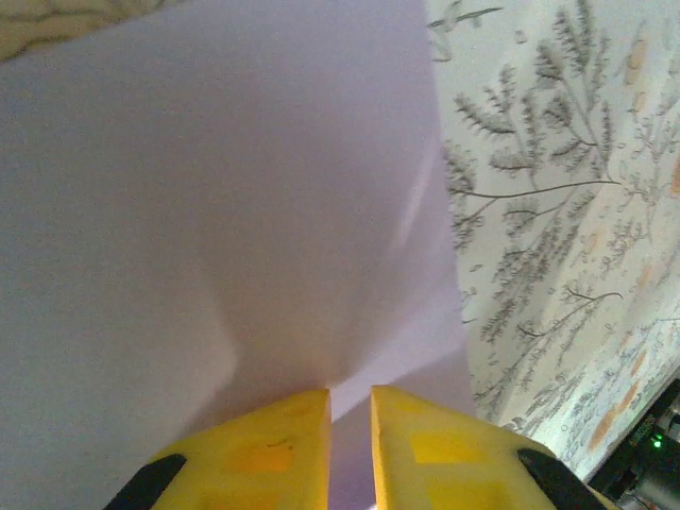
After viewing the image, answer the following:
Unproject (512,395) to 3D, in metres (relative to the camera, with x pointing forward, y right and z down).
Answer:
(0.174, 0.072, 0.059)

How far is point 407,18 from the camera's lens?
0.254ft

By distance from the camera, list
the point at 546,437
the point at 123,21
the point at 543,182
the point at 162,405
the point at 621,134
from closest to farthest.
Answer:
the point at 123,21 → the point at 162,405 → the point at 543,182 → the point at 621,134 → the point at 546,437

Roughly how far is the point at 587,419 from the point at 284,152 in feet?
0.94

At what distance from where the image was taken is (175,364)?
0.240 feet

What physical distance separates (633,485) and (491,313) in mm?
381

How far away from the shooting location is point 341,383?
103 mm

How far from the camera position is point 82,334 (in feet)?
0.20

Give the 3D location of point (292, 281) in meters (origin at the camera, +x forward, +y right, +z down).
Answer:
(0.083, -0.010, 0.005)

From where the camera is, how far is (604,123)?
0.14m

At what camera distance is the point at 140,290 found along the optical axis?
65 millimetres

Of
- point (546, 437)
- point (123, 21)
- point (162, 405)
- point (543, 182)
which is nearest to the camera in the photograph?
point (123, 21)

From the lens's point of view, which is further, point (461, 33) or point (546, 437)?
point (546, 437)

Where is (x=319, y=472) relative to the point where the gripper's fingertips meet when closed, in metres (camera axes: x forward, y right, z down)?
(-0.021, -0.006, 0.004)

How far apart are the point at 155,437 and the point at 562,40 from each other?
134mm

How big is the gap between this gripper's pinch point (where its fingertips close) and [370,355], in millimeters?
16

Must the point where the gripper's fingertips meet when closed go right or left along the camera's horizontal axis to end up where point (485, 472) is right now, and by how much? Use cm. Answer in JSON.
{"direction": "right", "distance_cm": 1.8}

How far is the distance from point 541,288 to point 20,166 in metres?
0.16

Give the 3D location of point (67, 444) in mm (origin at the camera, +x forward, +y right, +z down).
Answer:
(66, -45, 31)

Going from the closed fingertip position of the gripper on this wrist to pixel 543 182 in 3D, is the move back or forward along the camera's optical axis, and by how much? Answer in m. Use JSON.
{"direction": "forward", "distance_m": 0.035}

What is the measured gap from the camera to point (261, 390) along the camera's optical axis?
88mm

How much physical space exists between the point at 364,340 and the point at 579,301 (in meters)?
0.13

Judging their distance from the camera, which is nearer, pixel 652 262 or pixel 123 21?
pixel 123 21

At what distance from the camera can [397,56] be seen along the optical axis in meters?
0.08

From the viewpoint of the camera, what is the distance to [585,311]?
194mm

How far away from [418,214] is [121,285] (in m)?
0.06

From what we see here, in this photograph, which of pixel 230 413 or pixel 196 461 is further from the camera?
pixel 230 413
